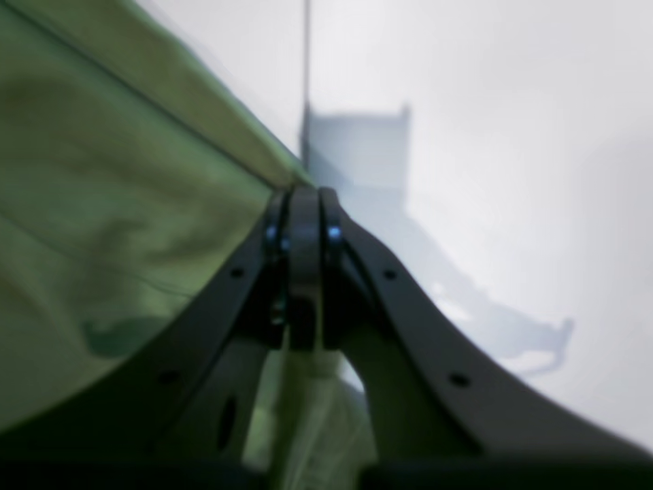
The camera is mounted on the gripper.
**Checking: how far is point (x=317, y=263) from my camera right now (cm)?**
That's 9 cm.

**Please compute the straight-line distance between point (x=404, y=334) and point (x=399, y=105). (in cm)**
Somewhere around 9 cm.

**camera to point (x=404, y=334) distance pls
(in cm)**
Somewhere near 7 cm.

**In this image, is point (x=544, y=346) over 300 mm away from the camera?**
No

